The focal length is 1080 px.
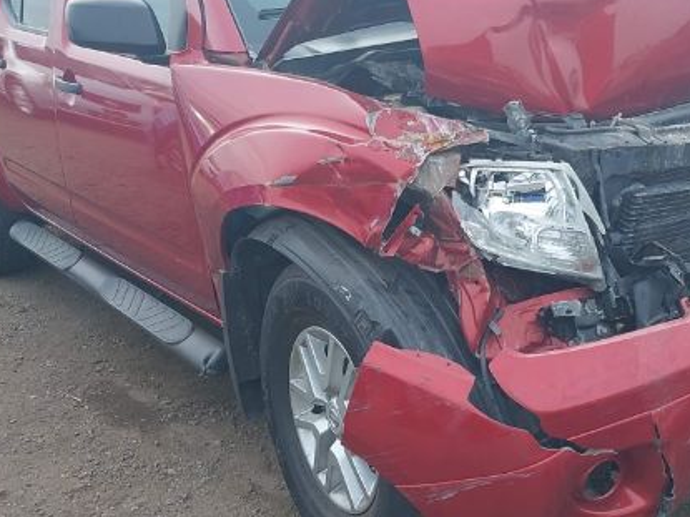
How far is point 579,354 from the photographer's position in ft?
7.22

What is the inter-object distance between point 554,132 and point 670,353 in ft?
2.24

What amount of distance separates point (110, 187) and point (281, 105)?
135cm

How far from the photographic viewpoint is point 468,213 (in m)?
2.44

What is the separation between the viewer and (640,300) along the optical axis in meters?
2.51

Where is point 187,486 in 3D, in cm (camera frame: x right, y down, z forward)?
(-52, 75, 359)

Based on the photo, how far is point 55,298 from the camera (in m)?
5.50

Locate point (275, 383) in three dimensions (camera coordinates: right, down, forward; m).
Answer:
(-0.20, 0.36, 3.12)

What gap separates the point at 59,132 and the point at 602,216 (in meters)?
2.51

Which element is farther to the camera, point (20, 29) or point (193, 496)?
point (20, 29)

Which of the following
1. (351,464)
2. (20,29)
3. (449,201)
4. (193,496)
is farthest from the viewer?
(20,29)

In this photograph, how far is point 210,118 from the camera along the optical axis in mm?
3156

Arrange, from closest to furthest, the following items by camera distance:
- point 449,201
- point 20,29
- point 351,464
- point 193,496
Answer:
point 449,201 < point 351,464 < point 193,496 < point 20,29

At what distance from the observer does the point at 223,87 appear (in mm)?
3124

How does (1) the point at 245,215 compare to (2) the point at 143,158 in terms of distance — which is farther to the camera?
(2) the point at 143,158

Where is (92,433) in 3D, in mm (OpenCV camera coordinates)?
(-925, 640, 4024)

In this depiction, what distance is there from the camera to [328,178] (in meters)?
2.62

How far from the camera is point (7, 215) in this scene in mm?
5581

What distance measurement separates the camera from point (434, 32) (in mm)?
2688

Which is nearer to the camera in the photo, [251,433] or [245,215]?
[245,215]

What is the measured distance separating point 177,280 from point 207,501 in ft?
2.57

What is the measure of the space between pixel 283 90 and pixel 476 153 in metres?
0.61

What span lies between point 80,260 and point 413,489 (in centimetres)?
269
